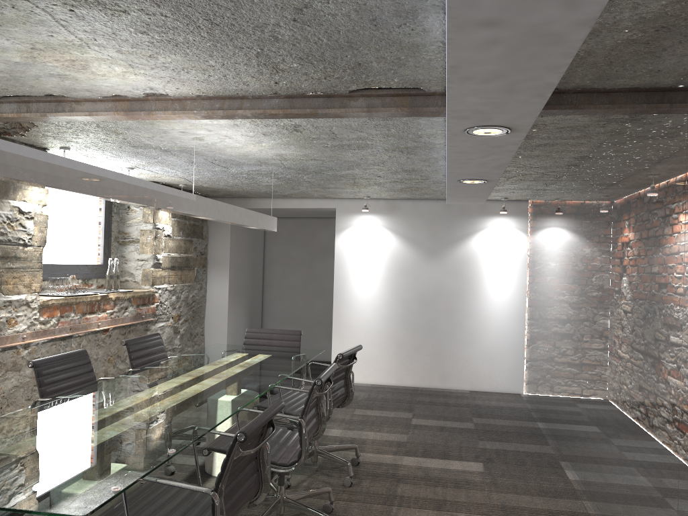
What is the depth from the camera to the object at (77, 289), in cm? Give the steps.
Edges: (67, 290), (88, 287)
Physical size across the line of sight ≈ 17.2 cm
Size in pixels = sqrt((88 - 67)^2 + (290 - 287)^2) = 21 px
Focal length ≈ 600 px
Depth = focal length * physical size / size in pixels = 600 * 17.2 / 21 = 491.4 cm
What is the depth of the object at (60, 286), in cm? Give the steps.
Edges: (48, 286), (76, 284)
Physical size across the line of sight ≈ 22.1 cm
Size in pixels = sqrt((76 - 48)^2 + (286 - 284)^2) = 28 px
Depth = focal length * physical size / size in pixels = 600 * 22.1 / 28 = 473.6 cm
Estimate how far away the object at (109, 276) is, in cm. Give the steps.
Edges: (111, 257), (109, 290)
Physical size across the line of sight ≈ 29.2 cm
Size in pixels = sqrt((111 - 109)^2 + (290 - 257)^2) = 33 px
Depth = focal length * physical size / size in pixels = 600 * 29.2 / 33 = 530.9 cm
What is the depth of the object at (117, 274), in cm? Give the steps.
Edges: (116, 258), (116, 291)
Physical size across the line of sight ≈ 30.0 cm
Size in pixels = 291 - 258 = 33 px
Depth = focal length * physical size / size in pixels = 600 * 30.0 / 33 = 545.5 cm
